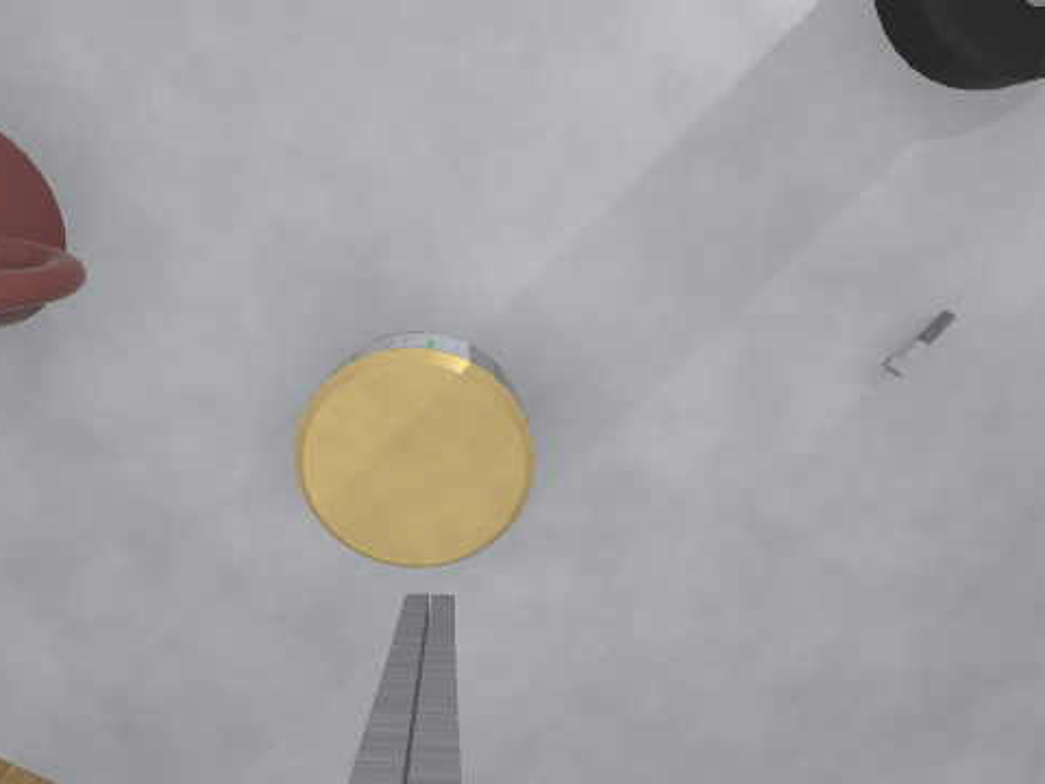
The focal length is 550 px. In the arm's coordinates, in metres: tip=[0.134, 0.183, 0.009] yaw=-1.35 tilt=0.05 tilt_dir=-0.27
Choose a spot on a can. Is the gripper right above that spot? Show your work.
Can: pixel (416, 451)
Where the gripper would land: (442, 462)
Gap right in the image: about -0.009 m
Gap up in the image: about 0.004 m
Image right, in the arm's axes = (cos(yaw), sin(yaw)) = (cos(-1.35), sin(-1.35)) = (0.219, -0.976)
Image up, in the arm's axes = (-sin(yaw), cos(yaw)) = (0.976, 0.219)
Move = gap right * image right + gap up * image up = -0.009 * (0.219, -0.976) + 0.004 * (0.976, 0.219) = (0.002, 0.010) m
Target = tip + move = (0.134, 0.183) + (0.002, 0.010) = (0.136, 0.193) m
Distance to move = sqrt(0.002^2 + 0.010^2) = 0.010 m
Lined up (within 0.02 m)? 0.010 < 0.02, so yes
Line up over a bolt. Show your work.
Bolt: pixel (919, 345)
Where the gripper would land: (442, 462)
Gap right in the image: about 0.178 m
Gap up in the image: about 0.034 m
Image right, in the arm's axes = (cos(yaw), sin(yaw)) = (cos(-1.35), sin(-1.35)) = (0.219, -0.976)
Image up, in the arm's axes = (-sin(yaw), cos(yaw)) = (0.976, 0.219)
Move = gap right * image right + gap up * image up = 0.178 * (0.219, -0.976) + 0.034 * (0.976, 0.219) = (0.072, -0.166) m
Target = tip + move = (0.134, 0.183) + (0.072, -0.166) = (0.206, 0.017) m
Distance to move = sqrt(0.072^2 + (-0.166)^2) = 0.181 m
Lined up before the move (within 0.02 m)? 0.181 >= 0.02, so no
